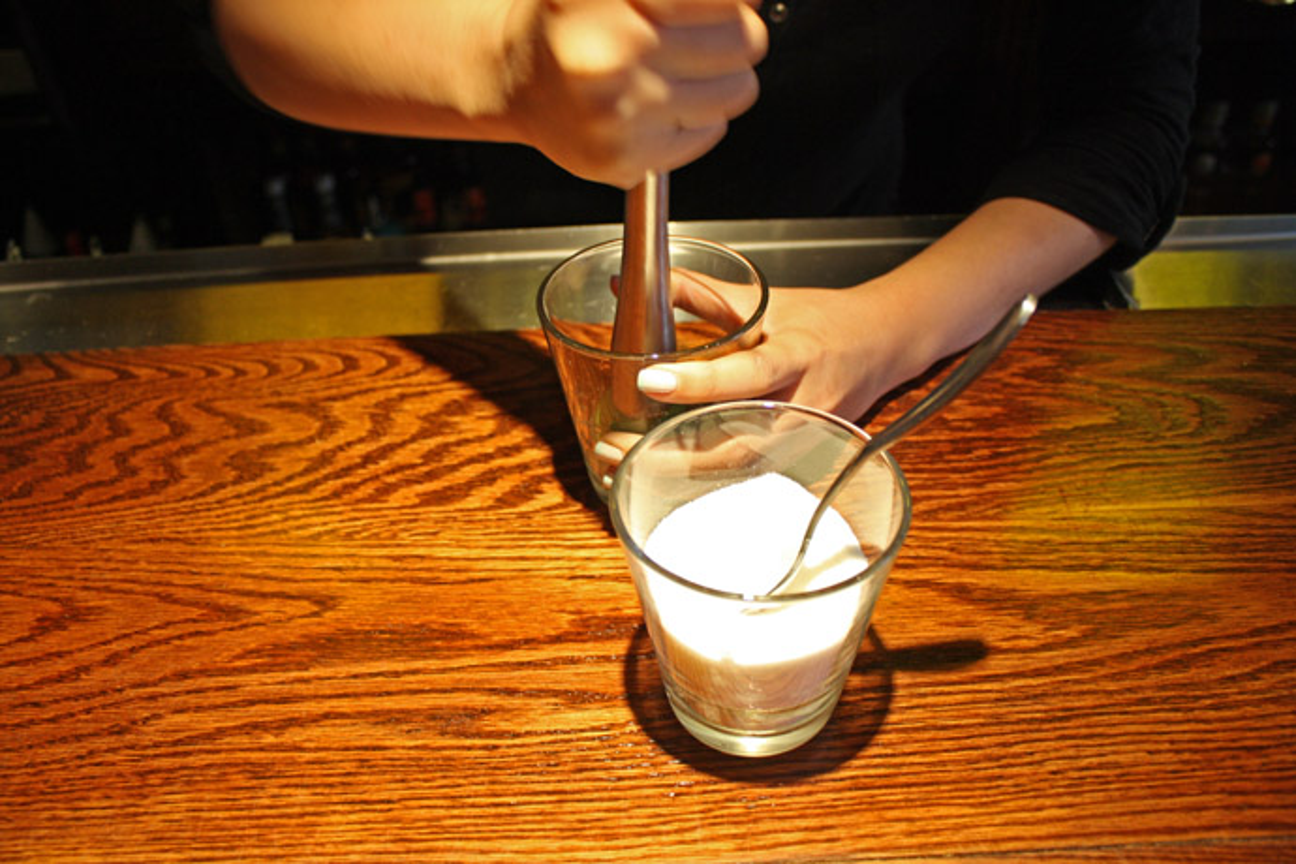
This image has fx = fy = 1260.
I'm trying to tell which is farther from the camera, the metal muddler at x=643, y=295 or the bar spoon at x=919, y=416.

That's the metal muddler.

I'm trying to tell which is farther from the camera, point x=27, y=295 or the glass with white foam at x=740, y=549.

That's point x=27, y=295.

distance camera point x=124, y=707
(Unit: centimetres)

43.5 cm.

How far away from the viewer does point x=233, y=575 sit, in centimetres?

I'd say 48.2 cm.

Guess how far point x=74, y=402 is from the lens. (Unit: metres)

I'd estimate 0.570 m.

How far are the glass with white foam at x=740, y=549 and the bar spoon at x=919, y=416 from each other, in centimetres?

About 7.1 cm.

